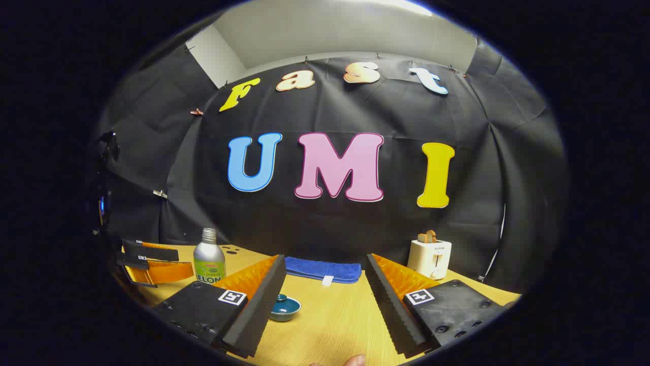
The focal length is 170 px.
Now determine: the folded blue cloth @ (323, 269) or the lidded teacup @ (285, 304), which is farther from the camera? Tell me briefly. The folded blue cloth sits farther back.
Depth to the white toaster @ (430, 257), please. Tell me briefly. Roughly 0.419 metres from the viewpoint.
Compared with the spot at (381, 251), is the spot at (448, 184) farther from the camera? no
what is distance of the bottle @ (208, 260) to the camera
Tell me briefly. The depth is 0.219 metres.
Roughly how far is the bottle @ (208, 260) from the white toaster @ (430, 257) in the actual scene? Tell me briefly. I get 0.617 metres.
Depth comparison between the spot at (226, 249) and the spot at (390, 272): which is farther? Tell me briefly. The spot at (226, 249), I'd say.
Need to know how much deeper the spot at (277, 84) is than the spot at (275, 195). Tell me briefly. Around 0.148 metres, I think.
